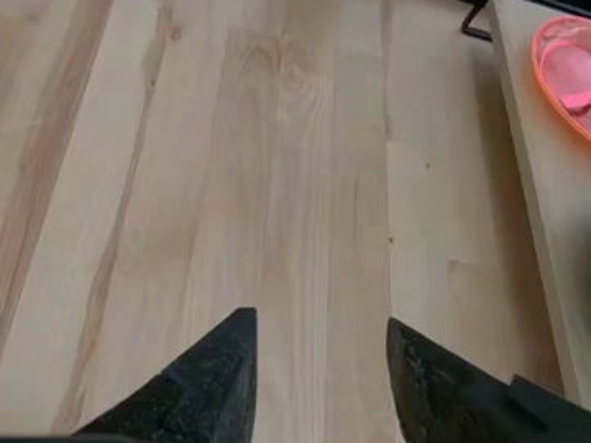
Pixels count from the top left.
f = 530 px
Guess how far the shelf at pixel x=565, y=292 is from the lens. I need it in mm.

361 mm

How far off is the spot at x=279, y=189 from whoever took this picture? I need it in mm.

381 mm

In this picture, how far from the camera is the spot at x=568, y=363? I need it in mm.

340 mm

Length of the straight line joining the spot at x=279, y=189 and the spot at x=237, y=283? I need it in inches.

3.2 in

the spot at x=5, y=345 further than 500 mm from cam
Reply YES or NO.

NO

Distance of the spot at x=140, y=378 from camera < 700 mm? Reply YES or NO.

YES

